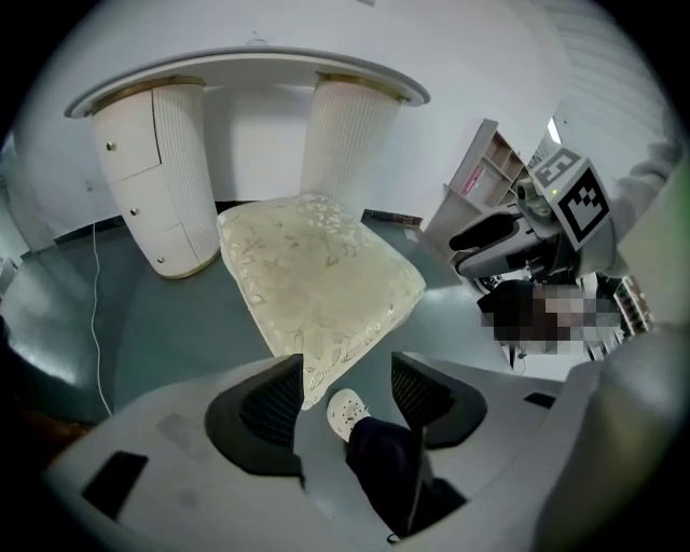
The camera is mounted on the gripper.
Tell me how far it is between the surface at (261, 215) and the surface at (397, 219).
Answer: 1171 mm
What is the depth value of the surface at (261, 215)?
Answer: 249 mm
What distance separates the surface at (383, 226) from the camera?
Answer: 1154 mm
For this image, determine the depth of the surface at (435, 223).
Answer: 1259 mm
If you stretched a string from the surface at (437, 305) straight to the surface at (267, 221), how long would it be?
Answer: 842 mm
Distance, the surface at (435, 223) to the surface at (383, 226)?
Answer: 502 mm
What distance separates the surface at (437, 305) from the camera?
Answer: 782 mm
